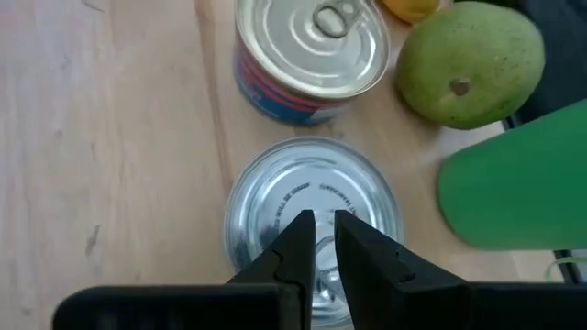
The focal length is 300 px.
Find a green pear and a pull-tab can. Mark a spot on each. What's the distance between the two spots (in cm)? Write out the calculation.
Green pear: pixel (468, 60), depth ≈ 16.2 cm
Pull-tab can: pixel (312, 50), depth ≈ 15.0 cm
Gap across the image ≈ 8.7 cm
Depth gap = 16.2 - 15.0 = 1.2 cm
Straight-line distance = sqrt(gap across the image^2 + depth gap^2) = sqrt(8.7^2 + 1.2^2) = 8.8 cm
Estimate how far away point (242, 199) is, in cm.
12.6
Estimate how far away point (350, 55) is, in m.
0.158
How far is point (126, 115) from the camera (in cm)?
15.3
